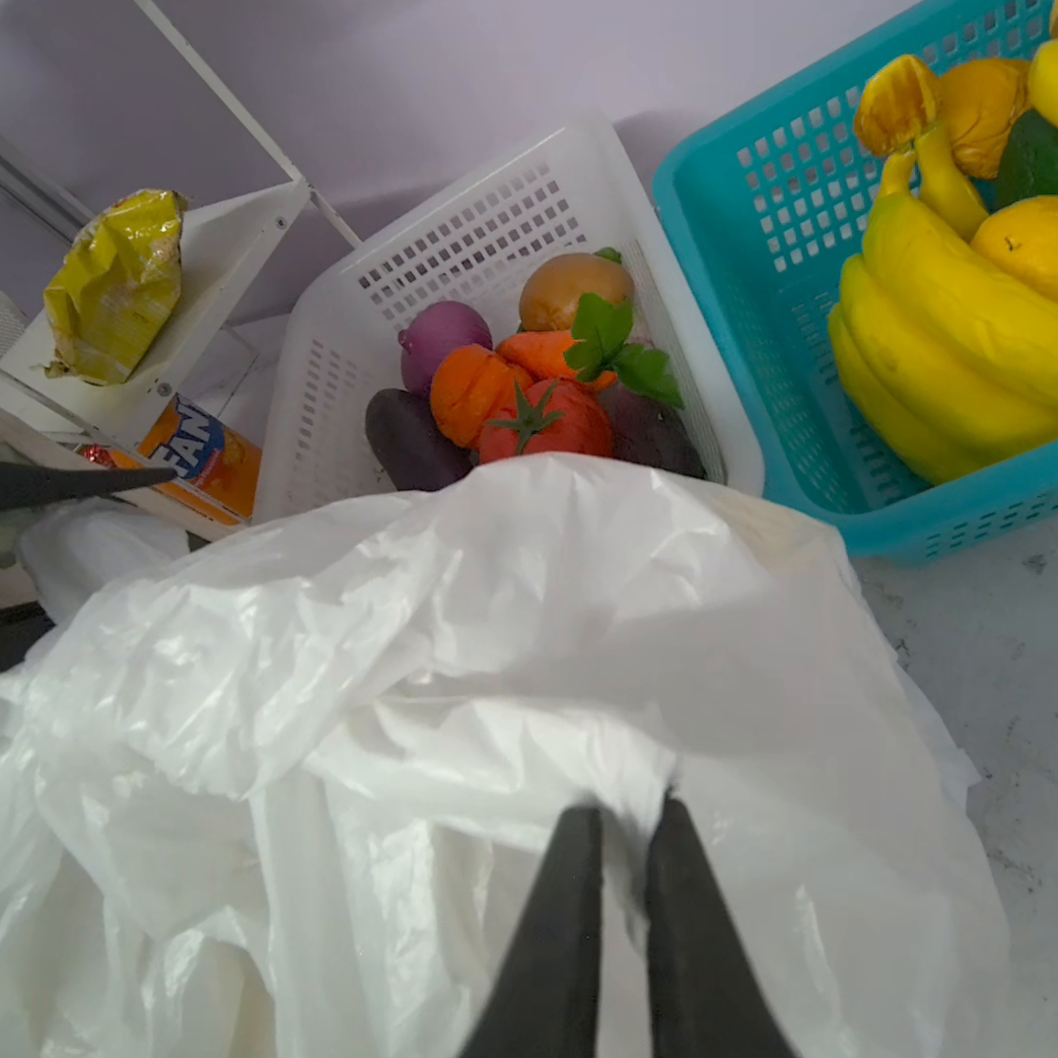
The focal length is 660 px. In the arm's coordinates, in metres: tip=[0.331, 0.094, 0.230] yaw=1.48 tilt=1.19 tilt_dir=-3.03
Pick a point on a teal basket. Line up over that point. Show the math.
Teal basket: at (761, 189)
Spot straight below the gripper: (861, 946)
Offset right in the picture ~ 0.035 m (measured in the arm's xy plane; from this camera angle, the point appears left of the landing spot)
Offset up in the picture ~ 0.336 m
Picture right, in the arm's axes = (cos(yaw), sin(yaw)) = (cos(1.48), sin(1.48)) = (0.091, 0.996)
Picture up, in the arm's axes = (-sin(yaw), cos(yaw)) = (-0.996, 0.091)
Move = offset right * picture right + offset up * picture up = 0.035 * (0.091, 0.996) + 0.336 * (-0.996, 0.091) = (-0.331, 0.065) m
Target = tip + move = (0.331, 0.094) + (-0.331, 0.065) = (0.000, 0.159) m
Length of the move = sqrt((-0.331)**2 + 0.065**2) = 0.337 m
Already lined up (within 0.02 m)? 0.337 >= 0.02, so no
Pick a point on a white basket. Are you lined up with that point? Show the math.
White basket: at (558, 197)
Spot straight below the gripper: (861, 946)
Offset right in the picture ~ -0.101 m
Offset up in the picture ~ 0.414 m
Picture right, in the arm's axes = (cos(yaw), sin(yaw)) = (cos(1.48), sin(1.48)) = (0.091, 0.996)
Picture up, in the arm's axes = (-sin(yaw), cos(yaw)) = (-0.996, 0.091)
Move = offset right * picture right + offset up * picture up = -0.101 * (0.091, 0.996) + 0.414 * (-0.996, 0.091) = (-0.422, -0.063) m
Target = tip + move = (0.331, 0.094) + (-0.422, -0.063) = (-0.091, 0.031) m
Length of the move = sqrt((-0.422)**2 + (-0.063)**2) = 0.427 m
Lined up (within 0.02 m)? 0.427 >= 0.02, so no
